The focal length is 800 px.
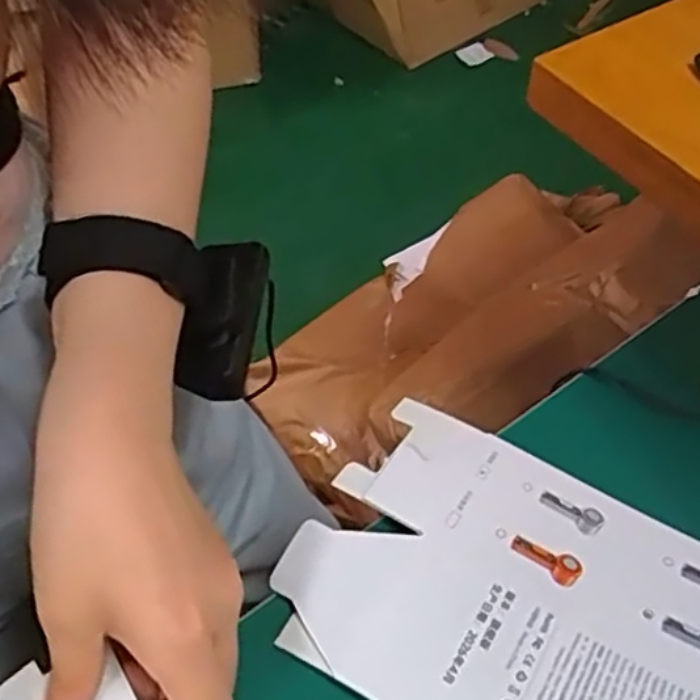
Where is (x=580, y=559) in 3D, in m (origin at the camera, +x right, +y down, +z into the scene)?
(0.105, 0.094, 0.353)

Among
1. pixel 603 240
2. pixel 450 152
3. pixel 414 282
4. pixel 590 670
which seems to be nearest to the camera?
pixel 590 670

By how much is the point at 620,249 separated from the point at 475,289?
8.46 inches

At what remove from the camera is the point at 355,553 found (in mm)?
357

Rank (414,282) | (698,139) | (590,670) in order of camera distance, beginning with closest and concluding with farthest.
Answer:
1. (590,670)
2. (698,139)
3. (414,282)

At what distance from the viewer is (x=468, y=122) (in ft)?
6.140

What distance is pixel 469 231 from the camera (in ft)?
4.211

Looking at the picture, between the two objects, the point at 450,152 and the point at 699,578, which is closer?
the point at 699,578

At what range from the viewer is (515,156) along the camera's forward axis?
1828mm

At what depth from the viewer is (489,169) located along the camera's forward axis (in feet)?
6.074

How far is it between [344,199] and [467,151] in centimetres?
31.9

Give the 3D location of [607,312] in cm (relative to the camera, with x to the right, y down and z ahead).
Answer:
(33.3, -4.9, 99.2)

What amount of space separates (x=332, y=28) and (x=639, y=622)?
1.841 m

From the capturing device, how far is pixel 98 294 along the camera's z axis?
312 mm

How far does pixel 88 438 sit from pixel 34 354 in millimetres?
95

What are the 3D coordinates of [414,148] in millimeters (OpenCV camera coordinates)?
(164, -487, 1913)

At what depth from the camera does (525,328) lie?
1.002m

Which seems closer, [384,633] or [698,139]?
[384,633]

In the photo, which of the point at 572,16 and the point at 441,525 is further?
the point at 572,16

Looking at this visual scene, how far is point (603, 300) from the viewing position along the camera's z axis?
1.009m

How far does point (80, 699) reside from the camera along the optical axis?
301 millimetres

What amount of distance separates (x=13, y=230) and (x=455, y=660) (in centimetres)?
25.9

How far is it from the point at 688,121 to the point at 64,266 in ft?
1.570
